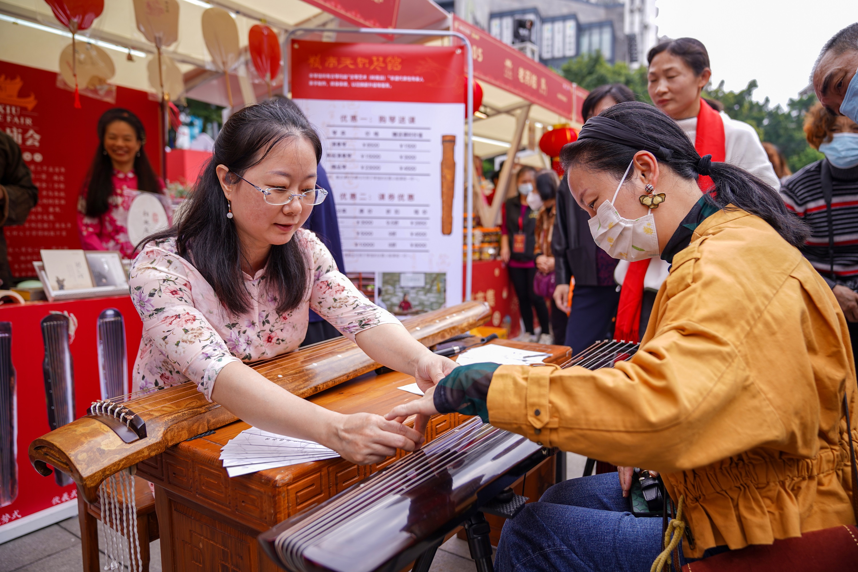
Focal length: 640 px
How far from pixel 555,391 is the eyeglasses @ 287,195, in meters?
About 0.595 m, straight-line.
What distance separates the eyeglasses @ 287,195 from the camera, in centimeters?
About 108.7 cm.
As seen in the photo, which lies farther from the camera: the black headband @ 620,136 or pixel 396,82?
The more distant is pixel 396,82.
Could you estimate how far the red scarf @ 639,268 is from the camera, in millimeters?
It's 1631 mm away.
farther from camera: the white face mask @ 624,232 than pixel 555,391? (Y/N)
Y
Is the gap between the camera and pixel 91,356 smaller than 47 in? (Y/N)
N
